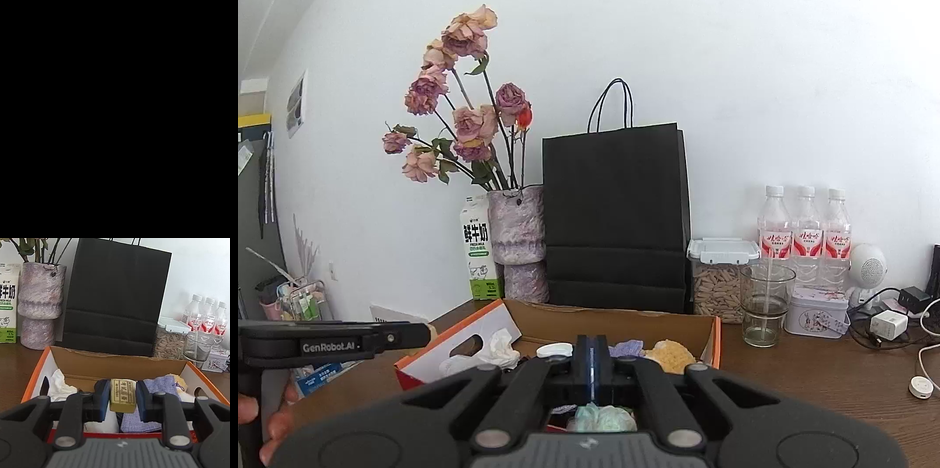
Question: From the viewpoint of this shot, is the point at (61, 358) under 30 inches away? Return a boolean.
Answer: True

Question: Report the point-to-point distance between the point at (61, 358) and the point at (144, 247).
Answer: ~13.8 inches.

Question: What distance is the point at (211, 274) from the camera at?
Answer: ~23.8 inches.

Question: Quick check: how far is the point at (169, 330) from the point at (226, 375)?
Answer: ~10.6 inches.

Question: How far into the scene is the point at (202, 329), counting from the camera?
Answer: ~24.7 inches.

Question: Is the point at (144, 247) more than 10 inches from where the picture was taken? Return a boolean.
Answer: True

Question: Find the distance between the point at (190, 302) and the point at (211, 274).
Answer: ~5.9 inches.

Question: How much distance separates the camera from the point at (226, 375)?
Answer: ~22.9 inches.

